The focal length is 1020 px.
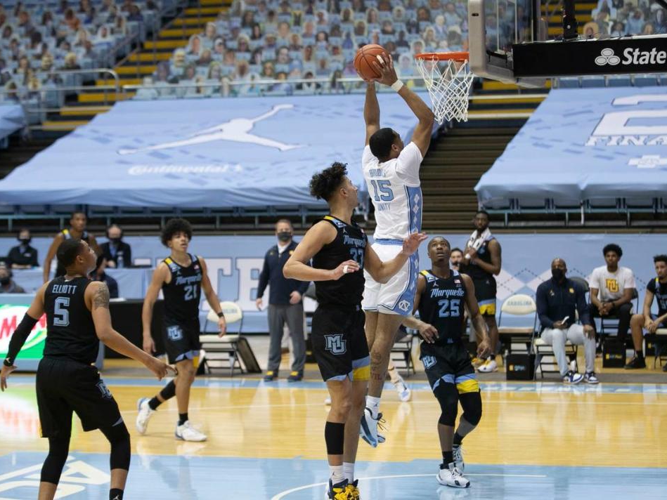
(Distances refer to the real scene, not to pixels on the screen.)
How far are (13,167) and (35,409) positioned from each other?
1142cm

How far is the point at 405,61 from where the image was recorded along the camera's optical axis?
794 inches

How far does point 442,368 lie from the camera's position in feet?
26.0

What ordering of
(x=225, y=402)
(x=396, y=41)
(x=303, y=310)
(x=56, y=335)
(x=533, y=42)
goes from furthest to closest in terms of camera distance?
(x=396, y=41), (x=303, y=310), (x=225, y=402), (x=533, y=42), (x=56, y=335)

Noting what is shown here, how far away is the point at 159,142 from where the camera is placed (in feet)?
65.9

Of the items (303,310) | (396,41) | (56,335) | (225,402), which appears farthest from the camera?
(396,41)

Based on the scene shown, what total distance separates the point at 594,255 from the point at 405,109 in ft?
16.7

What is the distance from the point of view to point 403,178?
7.39 m

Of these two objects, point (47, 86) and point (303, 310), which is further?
point (47, 86)

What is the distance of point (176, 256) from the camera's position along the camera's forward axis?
10017mm

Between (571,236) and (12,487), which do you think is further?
(571,236)

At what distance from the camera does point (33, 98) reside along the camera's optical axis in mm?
23895

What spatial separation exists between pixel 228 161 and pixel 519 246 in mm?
5956

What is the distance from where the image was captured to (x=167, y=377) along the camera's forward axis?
1413 cm

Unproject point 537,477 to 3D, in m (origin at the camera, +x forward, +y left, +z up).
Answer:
(8.05, -1.61, -1.79)

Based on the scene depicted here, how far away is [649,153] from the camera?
16825 millimetres

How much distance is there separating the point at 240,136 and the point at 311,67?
2.99 metres

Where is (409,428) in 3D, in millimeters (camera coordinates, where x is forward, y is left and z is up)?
(10304, -766, -1804)

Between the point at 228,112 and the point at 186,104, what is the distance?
1.19 m

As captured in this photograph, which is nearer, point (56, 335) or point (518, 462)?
point (56, 335)

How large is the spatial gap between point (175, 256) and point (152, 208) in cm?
1061

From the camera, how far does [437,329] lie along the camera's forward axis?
8085 millimetres

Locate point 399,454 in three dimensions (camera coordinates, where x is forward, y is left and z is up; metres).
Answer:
(9.05, -0.59, -1.82)
